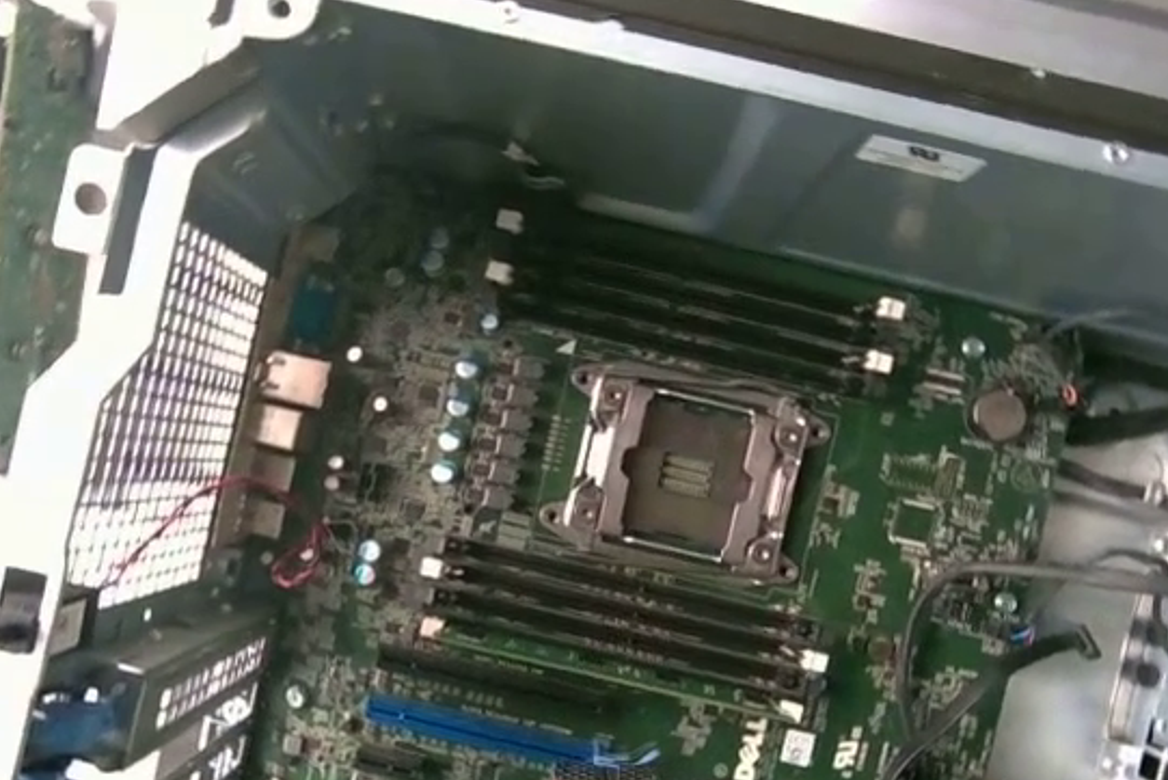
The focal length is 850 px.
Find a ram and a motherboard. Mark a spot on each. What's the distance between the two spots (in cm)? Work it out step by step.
Ram: at (37, 223), depth ≈ 30.0 cm
Motherboard: at (912, 528), depth ≈ 33.5 cm
Difference across the image ≈ 34.3 cm
Depth difference = 33.5 − 30.0 = 3.5 cm
Total distance = √(difference across the image² + depth difference²) = √(34.3² + 3.5²) = 34.5 cm
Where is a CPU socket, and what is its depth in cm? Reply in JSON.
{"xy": [685, 463], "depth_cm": 33.4}
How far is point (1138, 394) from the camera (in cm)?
34.8
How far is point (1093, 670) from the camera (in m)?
0.346
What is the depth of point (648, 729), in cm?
33.7
